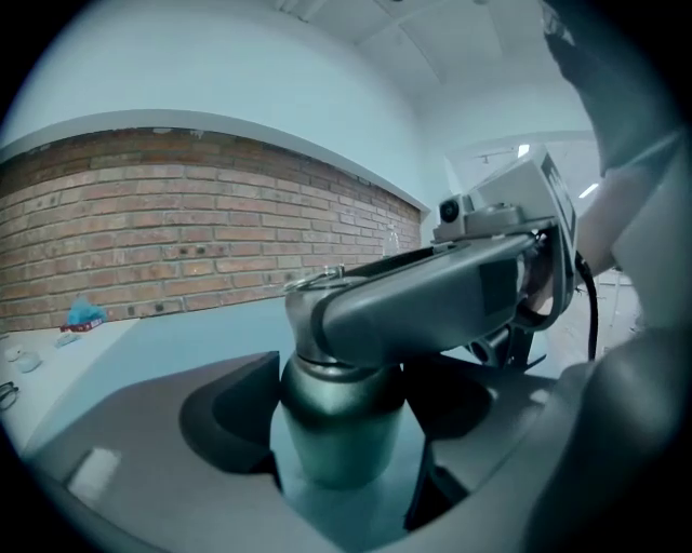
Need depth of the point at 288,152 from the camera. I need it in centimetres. Looks like 60.4 centimetres.
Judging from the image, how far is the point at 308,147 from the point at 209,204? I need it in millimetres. Around 454 millimetres.
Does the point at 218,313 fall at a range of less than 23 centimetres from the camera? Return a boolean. False
